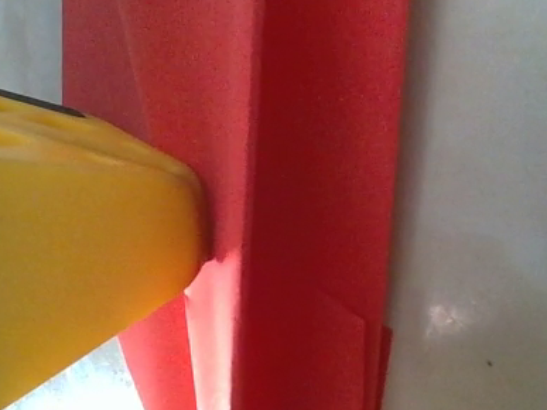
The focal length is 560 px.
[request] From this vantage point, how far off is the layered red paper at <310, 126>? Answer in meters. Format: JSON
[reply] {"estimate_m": 0.076}
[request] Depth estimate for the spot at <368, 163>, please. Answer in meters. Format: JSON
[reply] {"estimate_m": 0.072}
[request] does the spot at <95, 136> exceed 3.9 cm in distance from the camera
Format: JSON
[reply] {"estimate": true}
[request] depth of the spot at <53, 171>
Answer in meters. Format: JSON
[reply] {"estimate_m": 0.063}
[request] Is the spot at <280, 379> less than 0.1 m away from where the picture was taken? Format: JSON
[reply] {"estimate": true}
